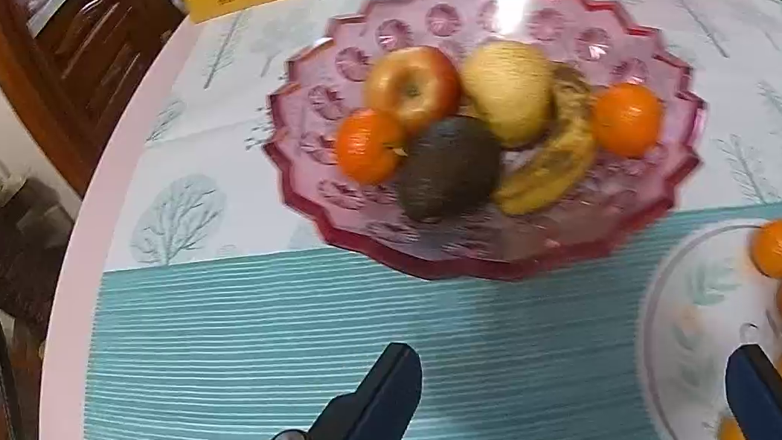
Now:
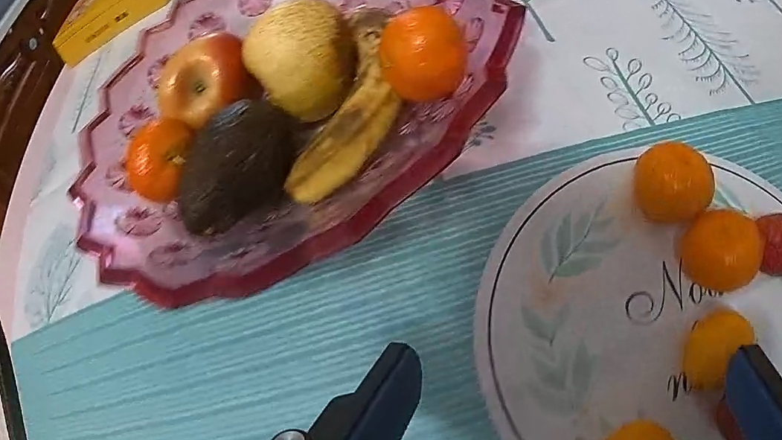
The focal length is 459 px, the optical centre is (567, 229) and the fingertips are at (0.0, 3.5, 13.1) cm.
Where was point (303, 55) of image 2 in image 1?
[527, 94]
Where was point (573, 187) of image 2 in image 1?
[710, 241]
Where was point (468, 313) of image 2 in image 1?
[631, 322]
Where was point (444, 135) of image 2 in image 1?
[658, 192]
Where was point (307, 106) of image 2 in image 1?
[519, 135]
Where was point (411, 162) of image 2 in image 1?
[617, 205]
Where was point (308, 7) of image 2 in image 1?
[531, 53]
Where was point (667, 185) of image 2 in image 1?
[780, 249]
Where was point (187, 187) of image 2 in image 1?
[415, 179]
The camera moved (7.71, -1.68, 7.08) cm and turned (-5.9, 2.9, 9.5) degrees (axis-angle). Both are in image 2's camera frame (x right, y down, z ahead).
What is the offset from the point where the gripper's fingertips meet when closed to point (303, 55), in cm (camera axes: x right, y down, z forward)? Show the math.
Same point in image 1: (527, 94)
Lens distortion: too large to triangulate
Depth by eye ≈ 18.7 cm
Right of the camera ≈ -13.1 cm
Down from the camera ≈ -8.6 cm
Offset = (right, down, depth) - fingertips = (-13.1, -8.6, 18.7) - (0.0, 3.5, 13.1) = (-13.1, -12.1, 5.6) cm
Between the fingers? no
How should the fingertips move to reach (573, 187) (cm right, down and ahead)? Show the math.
Same point in image 1: (710, 241)
Lens distortion: small
With the camera's turn undone = (710, 241) rotated by (5.9, -2.9, -9.5) degrees = (682, 172)
Disparity in x = 682 - 573 = 109 px
Pixels from centre = 682 - 567 = 115 px
Depth = (focal length × move right - pixels from centre × move ahead) / disparity = (459 × 7.71 - 115 × 7.08) / 109 = (3538.89 - 814.2) / 109 = 2724.69 / 109 = 25.0 cm
Right of the camera = (x - centre x) × depth / focal length = (573 - 567) × 25.0 / 459 = 0.3 cm
Down from the camera = (y - centre y) × depth / focal length = (187 - 229) × 25.0 / 459 = -2.3 cm
Offset = (right, down, depth) - fingertips = (0.3, -2.3, 25.0) - (0.0, 3.5, 13.1) = (0.3, -5.8, 11.9) cm
Between the fingers? no
